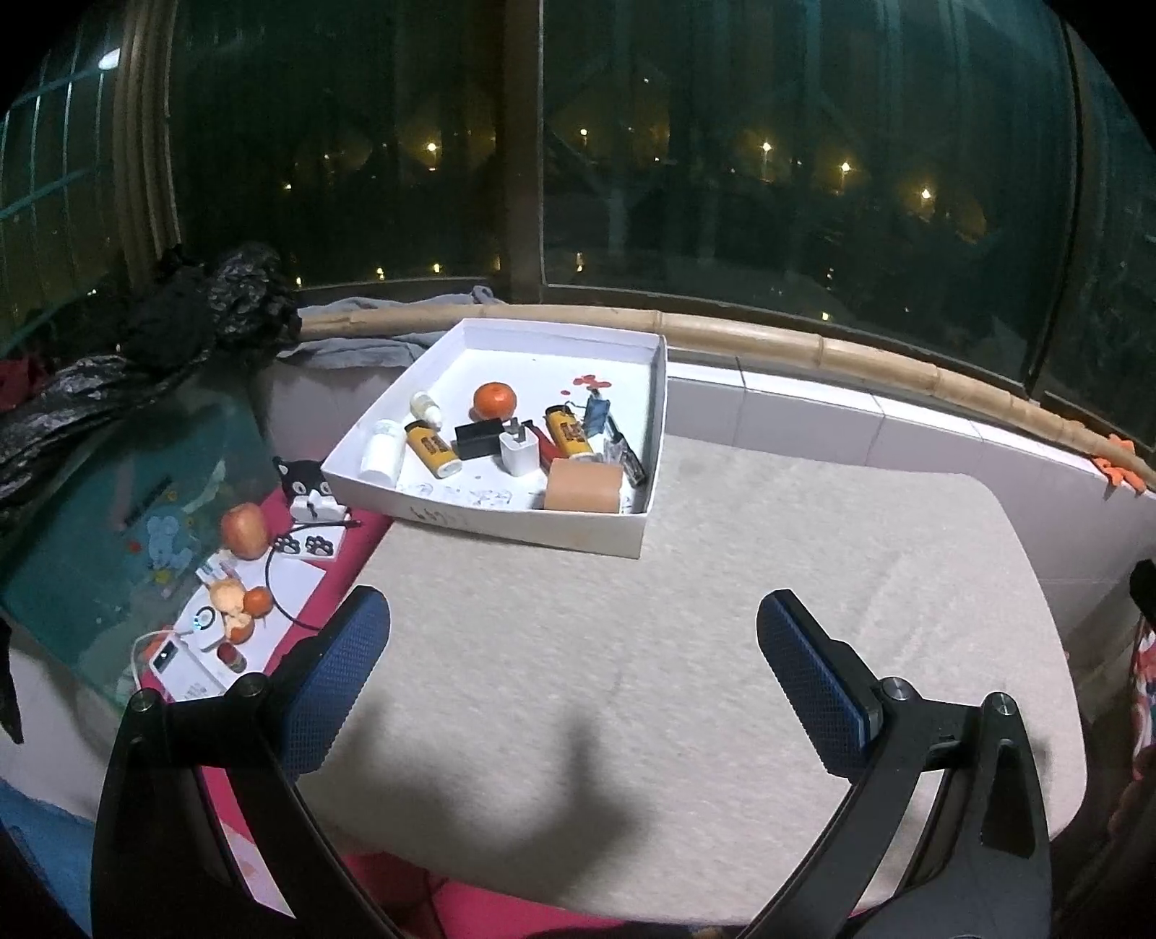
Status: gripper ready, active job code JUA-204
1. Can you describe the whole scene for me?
A gripper with blue pads reaches over a table with a light, rounded covering, where a shallow white box holds assorted small objects. To the left, fruit and a black cat-faced item sit on a pink and white surface, with black plastic bags above them. Behind everything, a bamboo pole runs below dark windows dotted with yellow lights.
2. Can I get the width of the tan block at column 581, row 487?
Approx. 1.8 inches.
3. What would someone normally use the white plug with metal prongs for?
Charging electronic devices.
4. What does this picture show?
It shows a two-jawed gripper over a pale cloth-covered table, with an open white box of small items near a window at night.
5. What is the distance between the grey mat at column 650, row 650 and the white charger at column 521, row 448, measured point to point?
Approx. 7.1 inches.
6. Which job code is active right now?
The active job code is JUA-204.
